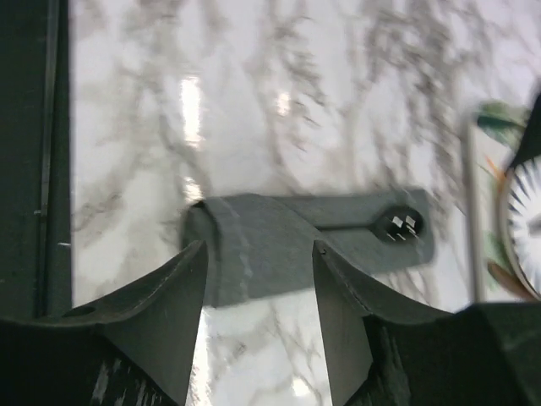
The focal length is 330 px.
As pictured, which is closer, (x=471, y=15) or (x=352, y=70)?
(x=352, y=70)

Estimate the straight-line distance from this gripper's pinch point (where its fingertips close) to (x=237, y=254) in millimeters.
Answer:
111

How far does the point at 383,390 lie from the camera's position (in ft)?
0.211

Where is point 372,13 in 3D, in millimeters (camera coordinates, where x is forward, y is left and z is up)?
(388, -118, 226)

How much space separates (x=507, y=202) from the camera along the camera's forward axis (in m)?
0.408

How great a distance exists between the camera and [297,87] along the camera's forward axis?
1.101 ft

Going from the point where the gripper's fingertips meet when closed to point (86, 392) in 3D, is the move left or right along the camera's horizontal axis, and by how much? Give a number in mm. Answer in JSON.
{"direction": "left", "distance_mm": 27}

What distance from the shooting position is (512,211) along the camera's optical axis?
421 mm

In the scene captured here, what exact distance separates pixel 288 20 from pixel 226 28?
0.070 meters

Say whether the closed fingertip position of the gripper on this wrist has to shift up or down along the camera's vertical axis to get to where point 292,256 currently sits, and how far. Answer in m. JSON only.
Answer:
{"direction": "down", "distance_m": 0.024}

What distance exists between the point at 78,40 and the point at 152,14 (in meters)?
0.066

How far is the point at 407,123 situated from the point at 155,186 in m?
0.293

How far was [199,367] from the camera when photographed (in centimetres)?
26.8

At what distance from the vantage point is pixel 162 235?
0.269 m

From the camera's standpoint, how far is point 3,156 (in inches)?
9.14

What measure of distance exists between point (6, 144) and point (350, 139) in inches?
11.77

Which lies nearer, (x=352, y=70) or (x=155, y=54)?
(x=155, y=54)

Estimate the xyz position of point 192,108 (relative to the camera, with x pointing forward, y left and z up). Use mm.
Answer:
(291, 71, 84)

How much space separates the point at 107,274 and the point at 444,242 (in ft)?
1.174

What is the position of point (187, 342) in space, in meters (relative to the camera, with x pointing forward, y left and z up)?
(0.114, 0.030, -0.048)

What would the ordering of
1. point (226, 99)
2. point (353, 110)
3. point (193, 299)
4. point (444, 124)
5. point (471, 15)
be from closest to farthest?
point (193, 299), point (226, 99), point (353, 110), point (444, 124), point (471, 15)

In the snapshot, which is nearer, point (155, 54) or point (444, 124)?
point (155, 54)

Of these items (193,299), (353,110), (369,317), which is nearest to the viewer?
(369,317)

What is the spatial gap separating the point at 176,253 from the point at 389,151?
0.254 m

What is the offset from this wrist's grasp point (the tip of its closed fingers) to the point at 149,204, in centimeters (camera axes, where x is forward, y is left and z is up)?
(11.9, 9.4, 2.0)

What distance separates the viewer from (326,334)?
0.118 metres

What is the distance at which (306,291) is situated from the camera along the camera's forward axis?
1.030ft
